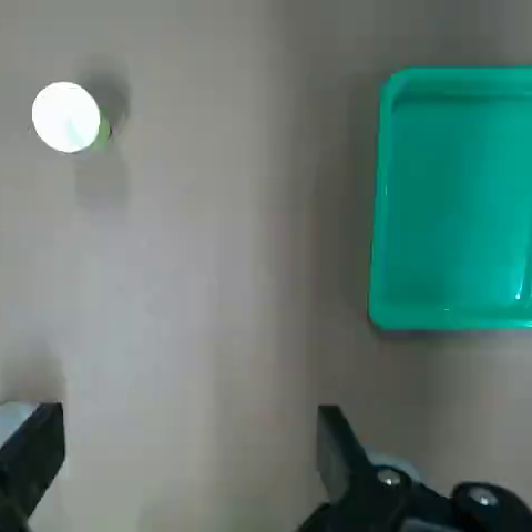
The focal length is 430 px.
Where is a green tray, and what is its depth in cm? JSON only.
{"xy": [471, 244], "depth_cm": 58.7}
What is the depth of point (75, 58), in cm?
54.5
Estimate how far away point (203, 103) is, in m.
0.555
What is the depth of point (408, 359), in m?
0.620
